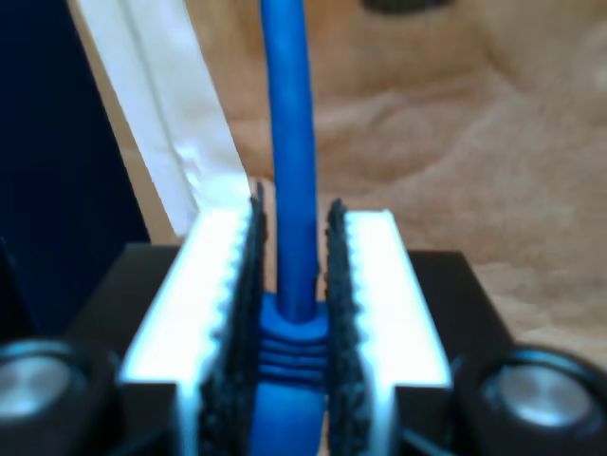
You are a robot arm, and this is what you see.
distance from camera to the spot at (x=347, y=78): 25.1 centimetres
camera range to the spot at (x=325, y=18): 24.2 centimetres
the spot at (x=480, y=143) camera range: 25.3 centimetres
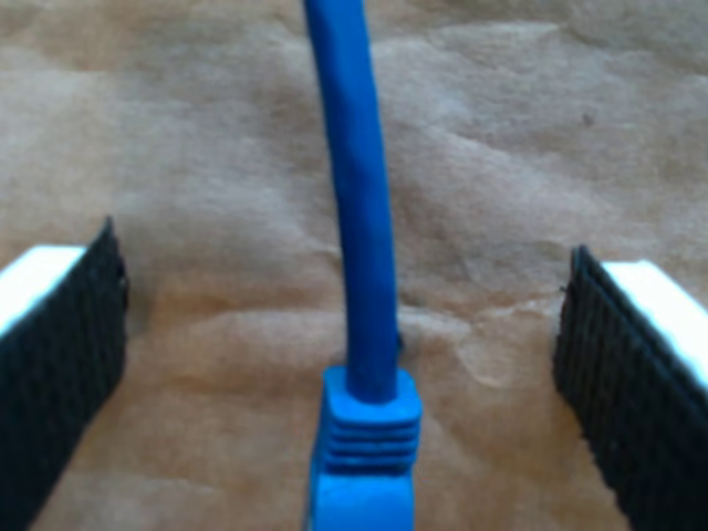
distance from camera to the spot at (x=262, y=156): 9.5 centimetres
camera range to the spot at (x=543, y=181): 9.3 centimetres
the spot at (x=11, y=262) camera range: 9.5 centimetres
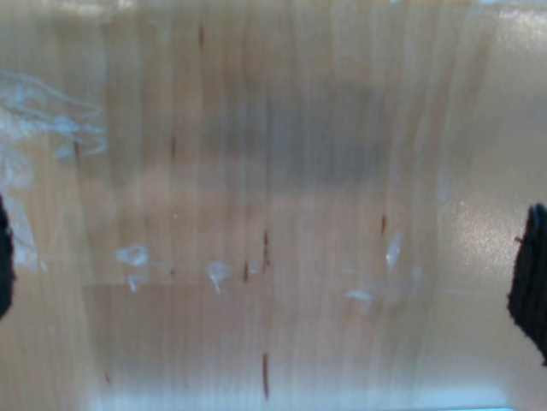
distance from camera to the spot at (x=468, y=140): 11.7 centimetres
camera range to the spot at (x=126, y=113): 11.2 centimetres
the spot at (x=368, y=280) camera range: 13.2 centimetres
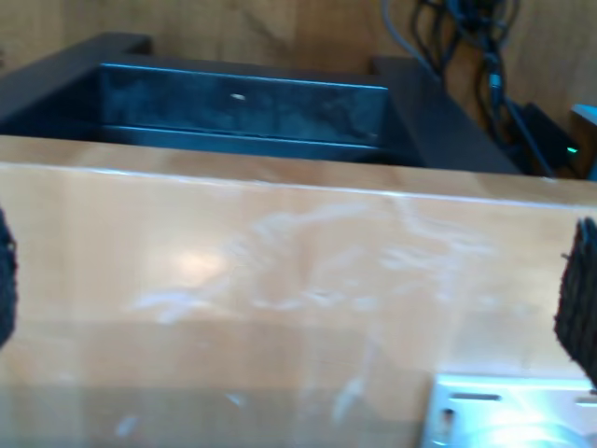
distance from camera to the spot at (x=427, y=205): 30.4 centimetres
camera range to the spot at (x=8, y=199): 30.3 centimetres
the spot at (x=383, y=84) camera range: 79.9 centimetres
